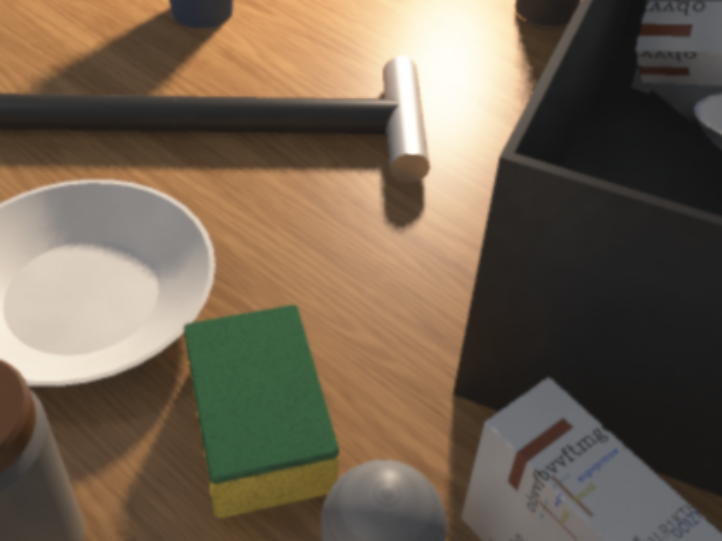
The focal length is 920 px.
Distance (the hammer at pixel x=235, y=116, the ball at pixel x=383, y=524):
13.1 inches
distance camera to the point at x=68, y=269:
21.6 inches
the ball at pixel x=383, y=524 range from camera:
15.4 inches
